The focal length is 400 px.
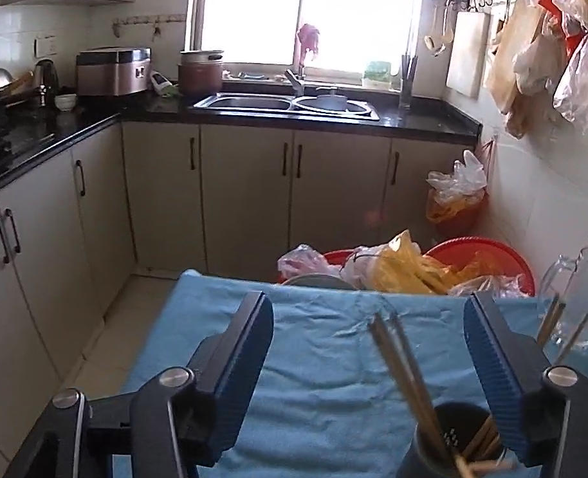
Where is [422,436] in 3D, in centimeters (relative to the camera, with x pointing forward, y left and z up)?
(28.8, -9.9, -16.8)

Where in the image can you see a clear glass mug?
(582, 302)

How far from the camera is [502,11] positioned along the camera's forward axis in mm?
1088

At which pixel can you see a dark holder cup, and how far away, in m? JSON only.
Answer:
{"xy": [433, 461], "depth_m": 0.270}

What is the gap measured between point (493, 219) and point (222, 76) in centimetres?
137.0

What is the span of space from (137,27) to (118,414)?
217.7 centimetres

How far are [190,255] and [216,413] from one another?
1719mm

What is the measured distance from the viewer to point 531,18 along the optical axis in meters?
0.786

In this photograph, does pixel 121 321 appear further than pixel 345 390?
Yes

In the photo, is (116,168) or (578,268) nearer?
(578,268)

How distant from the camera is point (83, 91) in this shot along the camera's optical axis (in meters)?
1.391

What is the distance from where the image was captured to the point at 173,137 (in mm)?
1475

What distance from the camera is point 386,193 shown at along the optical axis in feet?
4.943

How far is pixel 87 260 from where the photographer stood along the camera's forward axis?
1.337 metres

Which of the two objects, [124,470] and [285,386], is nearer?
[124,470]

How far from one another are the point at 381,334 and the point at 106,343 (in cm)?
145.6

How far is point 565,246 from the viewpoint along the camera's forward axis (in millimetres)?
785

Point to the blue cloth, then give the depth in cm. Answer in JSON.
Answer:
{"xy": [321, 379], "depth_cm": 46.7}

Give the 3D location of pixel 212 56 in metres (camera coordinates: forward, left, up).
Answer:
(1.653, 0.402, 0.815)

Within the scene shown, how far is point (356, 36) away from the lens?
5.907 feet
